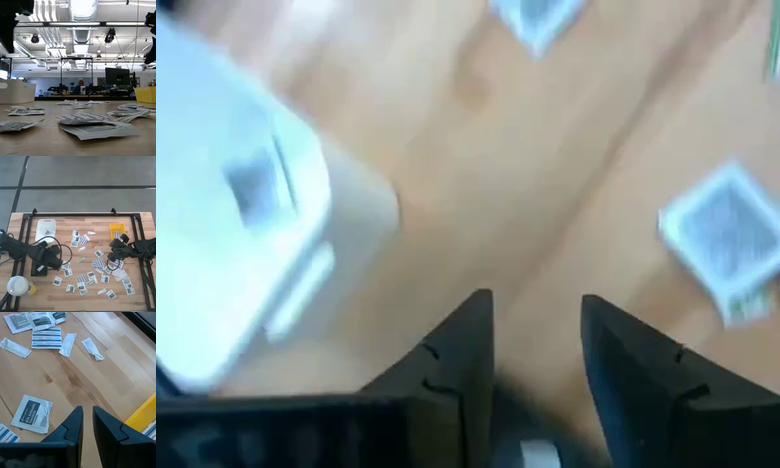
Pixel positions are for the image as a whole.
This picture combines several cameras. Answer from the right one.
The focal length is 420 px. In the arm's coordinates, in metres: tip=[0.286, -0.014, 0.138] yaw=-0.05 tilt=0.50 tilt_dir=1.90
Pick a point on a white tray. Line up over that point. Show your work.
White tray: at (201, 195)
Going straight down, the gripper lands at: (568, 297)
Error right in the picture ≈ -0.262 m
Error up in the picture ≈ 0.072 m
Picture right, in the arm's axes = (cos(yaw), sin(yaw)) = (cos(-0.05), sin(-0.05)) = (0.999, -0.050)
Picture up, in the arm's axes = (-sin(yaw), cos(yaw)) = (0.050, 0.999)
Move = error right · picture right + error up · picture up = -0.262 · (0.999, -0.050) + 0.072 · (0.050, 0.999) = (-0.258, 0.085) m
Goal = tip + move = (0.286, -0.014) + (-0.258, 0.085) = (0.028, 0.071) m
Length of the move = √((-0.258)² + 0.085²) = 0.272 m
Lined up before the move (within 0.02 m)? 0.272 ≥ 0.02, so no
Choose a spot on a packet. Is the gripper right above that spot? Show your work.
Packet: at (254, 189)
Going straight down, the gripper lands at: (568, 297)
Error right in the picture ≈ -0.214 m
Error up in the picture ≈ 0.073 m
Picture right, in the arm's axes = (cos(yaw), sin(yaw)) = (cos(-0.05), sin(-0.05)) = (0.999, -0.050)
Picture up, in the arm's axes = (-sin(yaw), cos(yaw)) = (0.050, 0.999)
Move = error right · picture right + error up · picture up = -0.214 · (0.999, -0.050) + 0.073 · (0.050, 0.999) = (-0.210, 0.084) m
Goal = tip + move = (0.286, -0.014) + (-0.210, 0.084) = (0.076, 0.070) m
Length of the move = √((-0.210)² + 0.084²) = 0.226 m
Lined up (within 0.02 m)? 0.226 ≥ 0.02, so no
